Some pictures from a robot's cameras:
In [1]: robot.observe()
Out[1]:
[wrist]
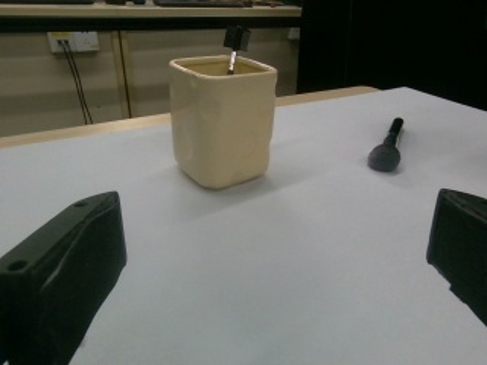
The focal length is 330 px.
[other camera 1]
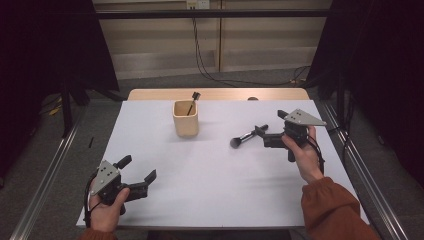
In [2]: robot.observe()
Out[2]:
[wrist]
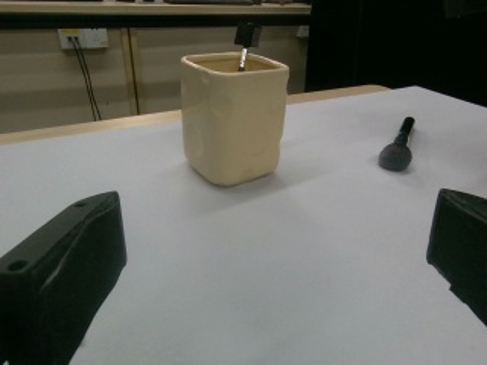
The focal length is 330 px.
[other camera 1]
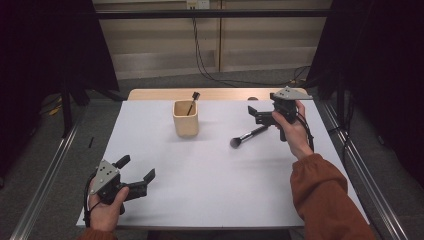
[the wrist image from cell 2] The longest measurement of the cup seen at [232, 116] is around 13.6 cm.
